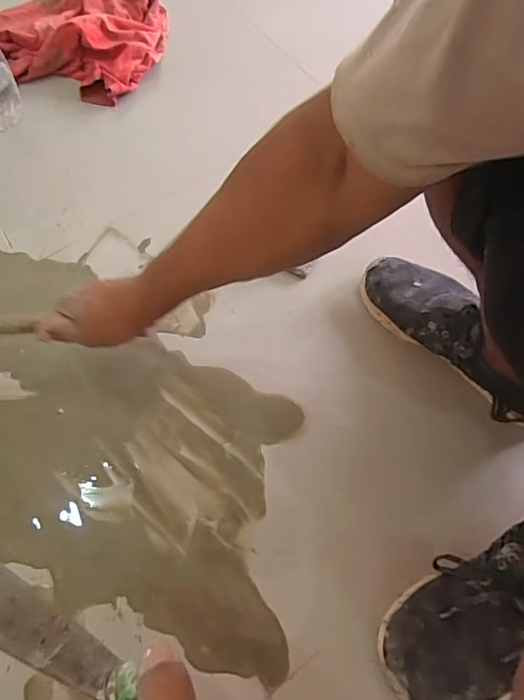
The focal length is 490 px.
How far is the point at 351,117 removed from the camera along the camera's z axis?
274mm

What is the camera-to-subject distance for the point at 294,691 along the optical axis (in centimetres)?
52.0

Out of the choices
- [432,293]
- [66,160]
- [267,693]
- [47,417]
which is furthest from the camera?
[66,160]

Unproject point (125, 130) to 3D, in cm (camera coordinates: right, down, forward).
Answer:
(-24.0, -38.5, 80.8)

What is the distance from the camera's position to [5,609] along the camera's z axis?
0.832ft

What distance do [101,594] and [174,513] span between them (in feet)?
0.36

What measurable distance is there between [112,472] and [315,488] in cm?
24.1

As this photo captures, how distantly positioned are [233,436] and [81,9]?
31.88 inches

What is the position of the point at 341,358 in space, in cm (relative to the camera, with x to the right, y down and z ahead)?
(10.4, 1.0, 65.7)

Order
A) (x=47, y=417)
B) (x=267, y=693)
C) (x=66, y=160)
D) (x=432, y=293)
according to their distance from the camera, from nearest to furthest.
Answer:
(x=267, y=693), (x=47, y=417), (x=432, y=293), (x=66, y=160)

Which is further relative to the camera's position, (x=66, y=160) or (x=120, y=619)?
(x=66, y=160)

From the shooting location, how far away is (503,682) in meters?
0.51

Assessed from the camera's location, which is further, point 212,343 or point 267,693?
point 212,343

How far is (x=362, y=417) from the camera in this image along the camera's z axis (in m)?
0.63

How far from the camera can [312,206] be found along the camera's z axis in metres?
0.35

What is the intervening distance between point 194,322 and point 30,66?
1.817 ft

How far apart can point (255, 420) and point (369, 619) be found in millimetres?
242

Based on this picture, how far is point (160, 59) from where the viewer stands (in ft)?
2.68

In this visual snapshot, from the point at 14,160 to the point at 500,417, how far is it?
0.81 m

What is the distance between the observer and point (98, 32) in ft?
2.51

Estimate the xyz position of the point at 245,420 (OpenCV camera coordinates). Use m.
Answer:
(-0.023, 0.086, 0.617)

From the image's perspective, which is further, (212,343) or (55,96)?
(55,96)

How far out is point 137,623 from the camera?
1.725 feet
